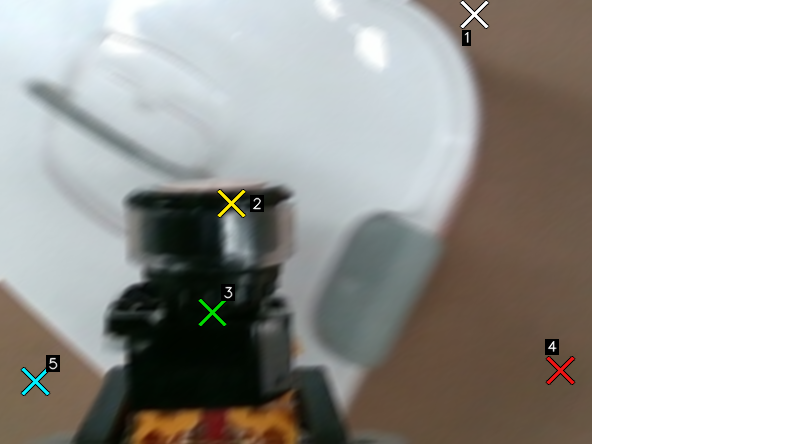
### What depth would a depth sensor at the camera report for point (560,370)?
40.2cm

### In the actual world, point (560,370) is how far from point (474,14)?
22.4cm

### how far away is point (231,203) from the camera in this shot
13.5cm

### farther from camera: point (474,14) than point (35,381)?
no

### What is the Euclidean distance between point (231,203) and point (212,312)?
2.2cm

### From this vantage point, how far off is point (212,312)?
13.7cm

